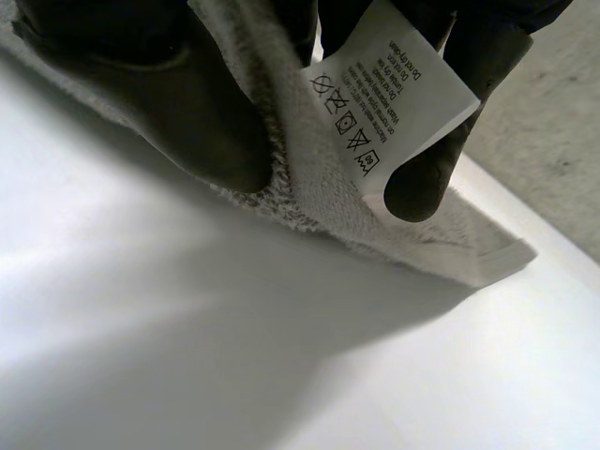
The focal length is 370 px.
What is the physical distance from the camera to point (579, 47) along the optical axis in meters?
0.505

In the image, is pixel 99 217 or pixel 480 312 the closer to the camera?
pixel 99 217

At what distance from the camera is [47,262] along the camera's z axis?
11.7 centimetres

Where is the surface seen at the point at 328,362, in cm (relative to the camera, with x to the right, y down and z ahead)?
(1.2, 5.4, 14.1)

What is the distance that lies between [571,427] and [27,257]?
0.846 feet

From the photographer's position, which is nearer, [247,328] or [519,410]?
[247,328]

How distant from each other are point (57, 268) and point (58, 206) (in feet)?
0.090

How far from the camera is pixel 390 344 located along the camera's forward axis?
0.544ft

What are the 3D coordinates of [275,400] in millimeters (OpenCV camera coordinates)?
(-7, 58, 119)

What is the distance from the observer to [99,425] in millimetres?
93

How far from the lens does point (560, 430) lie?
0.184m

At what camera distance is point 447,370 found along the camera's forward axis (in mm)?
171

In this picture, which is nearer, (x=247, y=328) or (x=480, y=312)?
(x=247, y=328)

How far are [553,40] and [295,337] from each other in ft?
1.999

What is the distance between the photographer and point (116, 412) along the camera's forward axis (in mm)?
97

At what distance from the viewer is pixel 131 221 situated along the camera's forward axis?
0.143m

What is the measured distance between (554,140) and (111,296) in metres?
0.621
